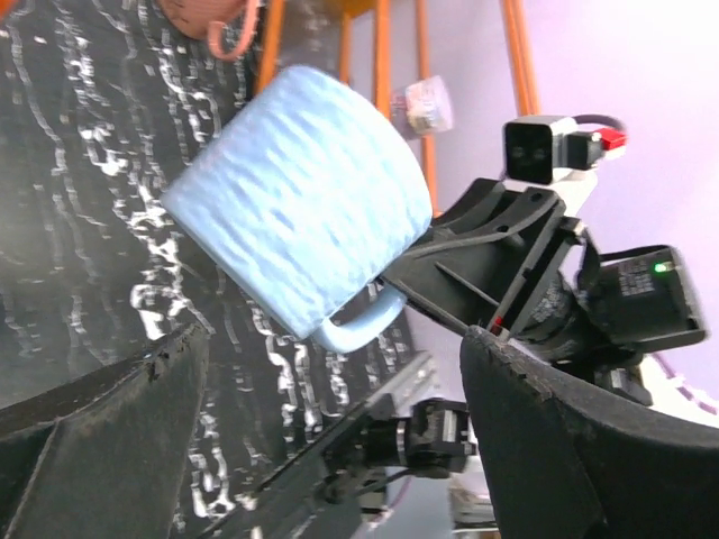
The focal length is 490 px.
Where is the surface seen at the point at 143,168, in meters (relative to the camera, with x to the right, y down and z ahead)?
(-0.190, -0.088, 0.419)

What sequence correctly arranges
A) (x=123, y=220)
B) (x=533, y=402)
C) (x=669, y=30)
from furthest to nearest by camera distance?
(x=669, y=30) > (x=123, y=220) > (x=533, y=402)

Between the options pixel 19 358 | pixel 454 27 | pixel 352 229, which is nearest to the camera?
pixel 352 229

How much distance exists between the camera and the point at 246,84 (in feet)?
1.896

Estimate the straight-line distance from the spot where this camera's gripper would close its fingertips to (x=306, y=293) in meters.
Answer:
0.044

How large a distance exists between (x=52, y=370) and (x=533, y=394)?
0.332 m

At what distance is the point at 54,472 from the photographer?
67 millimetres

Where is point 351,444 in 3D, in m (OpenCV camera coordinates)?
(-0.011, 0.216, 0.599)

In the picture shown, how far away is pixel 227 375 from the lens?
46.0 centimetres

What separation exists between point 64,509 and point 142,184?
389mm

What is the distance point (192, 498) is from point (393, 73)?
591 mm

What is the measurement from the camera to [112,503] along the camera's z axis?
0.085 metres

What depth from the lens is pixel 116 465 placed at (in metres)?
0.086

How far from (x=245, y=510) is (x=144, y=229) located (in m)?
0.273

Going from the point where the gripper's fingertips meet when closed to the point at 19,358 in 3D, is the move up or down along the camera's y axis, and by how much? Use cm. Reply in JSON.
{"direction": "down", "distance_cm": 3.8}

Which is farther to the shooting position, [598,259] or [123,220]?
[123,220]

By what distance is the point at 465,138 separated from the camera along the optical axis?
804mm

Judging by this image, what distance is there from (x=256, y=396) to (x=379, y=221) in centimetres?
34.8

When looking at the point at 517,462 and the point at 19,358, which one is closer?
the point at 517,462

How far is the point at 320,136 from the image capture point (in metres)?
0.186

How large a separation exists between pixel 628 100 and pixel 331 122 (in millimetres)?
669

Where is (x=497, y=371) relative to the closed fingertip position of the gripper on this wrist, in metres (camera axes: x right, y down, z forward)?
(0.040, 0.004, -0.036)

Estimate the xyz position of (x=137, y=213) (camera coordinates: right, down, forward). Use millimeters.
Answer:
(-189, -47, 404)

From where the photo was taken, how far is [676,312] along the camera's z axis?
0.305 metres

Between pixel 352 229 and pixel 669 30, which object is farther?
pixel 669 30

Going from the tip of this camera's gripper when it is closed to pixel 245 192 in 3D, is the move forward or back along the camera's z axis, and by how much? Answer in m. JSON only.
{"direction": "forward", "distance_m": 0.032}

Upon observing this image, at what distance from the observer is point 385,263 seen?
8.22 inches
